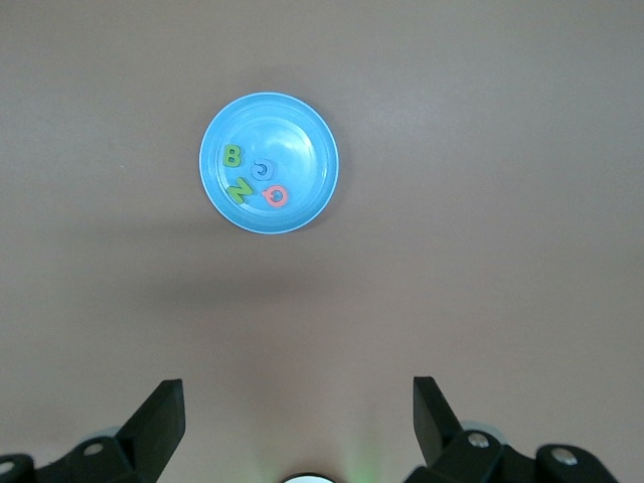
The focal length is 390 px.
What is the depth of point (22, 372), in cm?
64.9
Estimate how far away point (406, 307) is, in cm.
61.5
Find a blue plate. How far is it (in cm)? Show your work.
Location: (269, 163)
Edges: (269, 93), (269, 232)
Apparent span = 232 - 93 = 139 px
Real span: about 19.7 cm
Depth = focal length * real span / apparent span = 390 * 19.7 / 139 = 55.3 cm
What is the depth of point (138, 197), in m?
0.590
